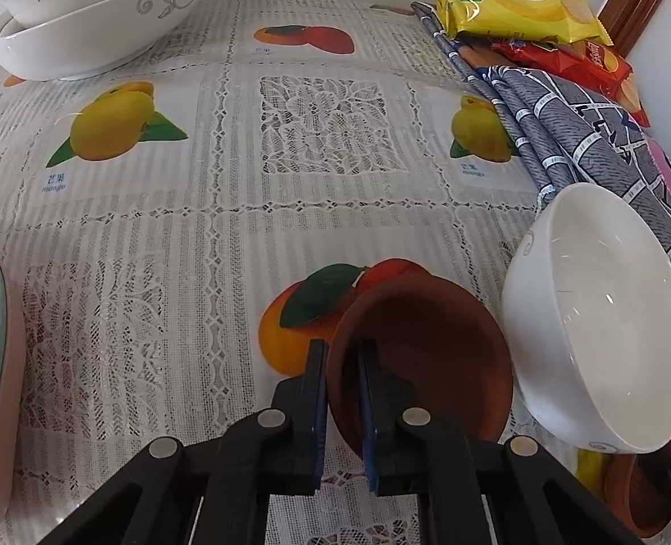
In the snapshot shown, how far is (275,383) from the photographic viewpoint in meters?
0.128

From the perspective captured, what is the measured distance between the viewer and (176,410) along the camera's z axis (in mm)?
115

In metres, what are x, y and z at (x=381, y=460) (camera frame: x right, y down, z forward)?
(0.010, 0.042, 0.070)

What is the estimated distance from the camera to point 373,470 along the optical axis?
0.069 metres

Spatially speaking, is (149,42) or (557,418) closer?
(557,418)

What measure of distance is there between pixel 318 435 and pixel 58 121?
235 mm

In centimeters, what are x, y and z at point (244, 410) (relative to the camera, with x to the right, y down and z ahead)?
(-3.4, 5.2, 12.1)

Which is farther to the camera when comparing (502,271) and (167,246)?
(502,271)

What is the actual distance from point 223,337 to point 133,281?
0.048 metres

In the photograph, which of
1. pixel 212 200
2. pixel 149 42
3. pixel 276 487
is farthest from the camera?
pixel 149 42

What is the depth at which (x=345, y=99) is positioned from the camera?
20.6cm

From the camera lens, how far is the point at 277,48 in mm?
226

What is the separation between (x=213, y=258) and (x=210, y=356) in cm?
4.3

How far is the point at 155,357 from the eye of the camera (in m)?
0.122

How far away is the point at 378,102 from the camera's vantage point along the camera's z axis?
0.211 metres

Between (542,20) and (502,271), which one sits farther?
(542,20)

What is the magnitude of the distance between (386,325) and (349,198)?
73mm

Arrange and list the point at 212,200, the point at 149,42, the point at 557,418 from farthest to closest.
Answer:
the point at 149,42
the point at 212,200
the point at 557,418

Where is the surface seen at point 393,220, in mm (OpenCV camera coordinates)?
(29, -26, 171)

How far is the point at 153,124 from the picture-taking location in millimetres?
168

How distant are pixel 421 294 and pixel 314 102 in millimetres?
144

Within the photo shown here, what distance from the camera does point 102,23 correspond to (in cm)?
13.5

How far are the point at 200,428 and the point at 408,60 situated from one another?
302 mm
